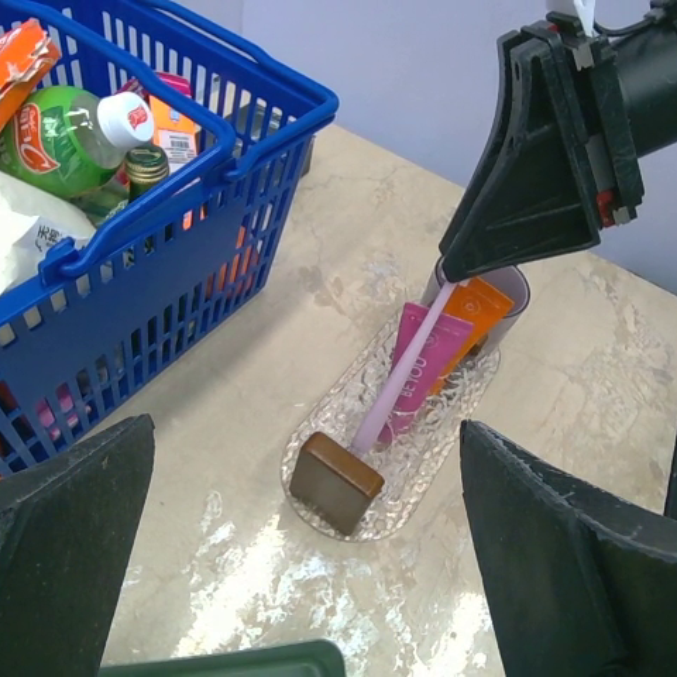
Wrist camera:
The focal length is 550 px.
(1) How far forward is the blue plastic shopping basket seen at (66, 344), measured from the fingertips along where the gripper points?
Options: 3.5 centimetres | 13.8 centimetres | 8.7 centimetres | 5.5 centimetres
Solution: 13.8 centimetres
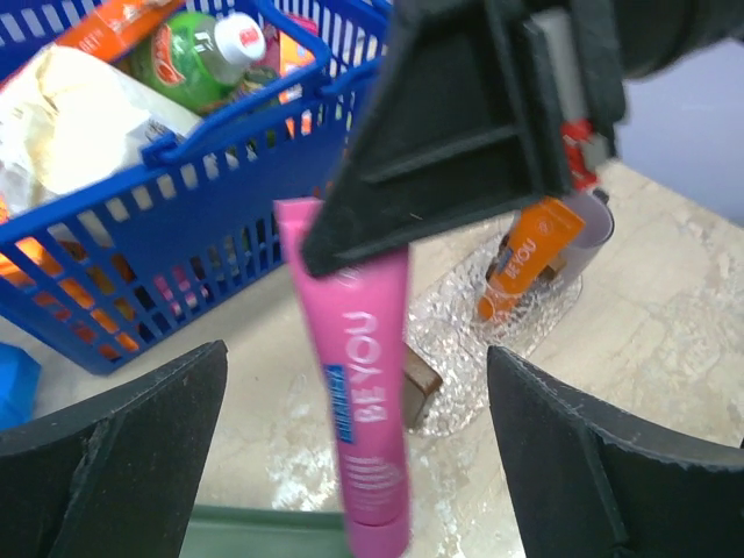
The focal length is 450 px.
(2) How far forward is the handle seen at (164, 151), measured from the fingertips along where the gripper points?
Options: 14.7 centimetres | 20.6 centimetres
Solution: 14.7 centimetres
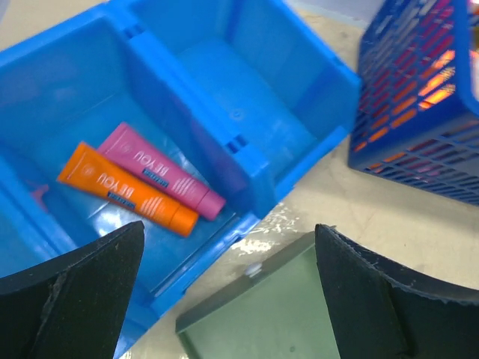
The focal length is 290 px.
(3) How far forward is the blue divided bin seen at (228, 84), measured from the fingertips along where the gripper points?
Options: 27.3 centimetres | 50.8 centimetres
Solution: 27.3 centimetres
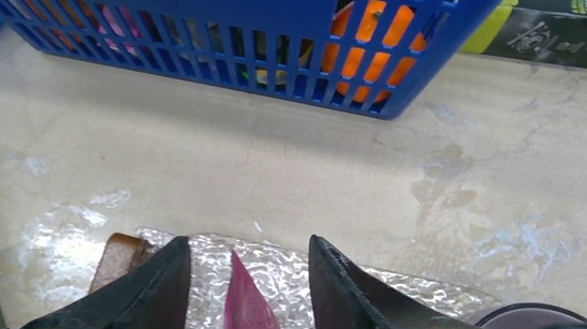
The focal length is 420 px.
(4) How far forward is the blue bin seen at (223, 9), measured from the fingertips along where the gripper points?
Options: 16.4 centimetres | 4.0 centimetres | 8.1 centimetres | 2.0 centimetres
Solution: 16.4 centimetres
